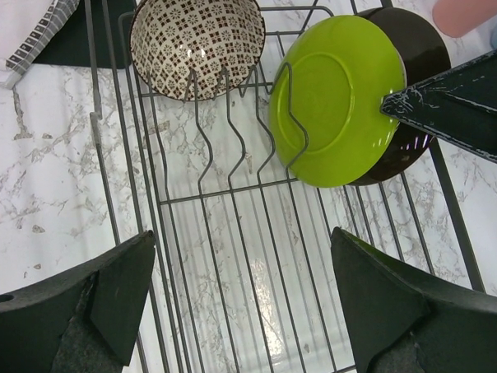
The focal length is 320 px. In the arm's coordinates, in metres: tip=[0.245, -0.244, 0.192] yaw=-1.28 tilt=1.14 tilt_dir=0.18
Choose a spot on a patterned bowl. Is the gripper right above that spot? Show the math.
Patterned bowl: pixel (179, 36)
Spot straight below the gripper: (203, 260)
Gap right in the picture ~ -0.035 m
Gap up in the picture ~ 0.210 m
Picture right, in the arm's axes = (cos(yaw), sin(yaw)) = (cos(-1.28), sin(-1.28)) = (0.287, -0.958)
Picture up, in the arm's axes = (-sin(yaw), cos(yaw)) = (0.958, 0.287)
Move = gap right * picture right + gap up * picture up = -0.035 * (0.287, -0.958) + 0.210 * (0.958, 0.287) = (0.191, 0.094) m
Target = tip + move = (0.245, -0.244) + (0.191, 0.094) = (0.436, -0.150) m
Distance to move = sqrt(0.191**2 + 0.094**2) = 0.213 m
Lined up (within 0.02 m)? 0.213 >= 0.02, so no
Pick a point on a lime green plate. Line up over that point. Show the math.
Lime green plate: pixel (346, 65)
Spot straight below the gripper: (203, 260)
Gap right in the picture ~ 0.098 m
Gap up in the picture ~ 0.149 m
Picture right, in the arm's axes = (cos(yaw), sin(yaw)) = (cos(-1.28), sin(-1.28)) = (0.287, -0.958)
Picture up, in the arm's axes = (-sin(yaw), cos(yaw)) = (0.958, 0.287)
Move = gap right * picture right + gap up * picture up = 0.098 * (0.287, -0.958) + 0.149 * (0.958, 0.287) = (0.171, -0.051) m
Target = tip + move = (0.245, -0.244) + (0.171, -0.051) = (0.416, -0.295) m
Distance to move = sqrt(0.171**2 + (-0.051)**2) = 0.178 m
Lined up already (within 0.02 m)? 0.178 >= 0.02, so no
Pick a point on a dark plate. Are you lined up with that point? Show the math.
Dark plate: pixel (420, 47)
Spot straight below the gripper: (203, 260)
Gap right in the picture ~ 0.148 m
Gap up in the picture ~ 0.155 m
Picture right, in the arm's axes = (cos(yaw), sin(yaw)) = (cos(-1.28), sin(-1.28)) = (0.287, -0.958)
Picture up, in the arm's axes = (-sin(yaw), cos(yaw)) = (0.958, 0.287)
Move = gap right * picture right + gap up * picture up = 0.148 * (0.287, -0.958) + 0.155 * (0.958, 0.287) = (0.191, -0.097) m
Target = tip + move = (0.245, -0.244) + (0.191, -0.097) = (0.436, -0.341) m
Distance to move = sqrt(0.191**2 + (-0.097)**2) = 0.214 m
Lined up (within 0.02 m)? 0.214 >= 0.02, so no
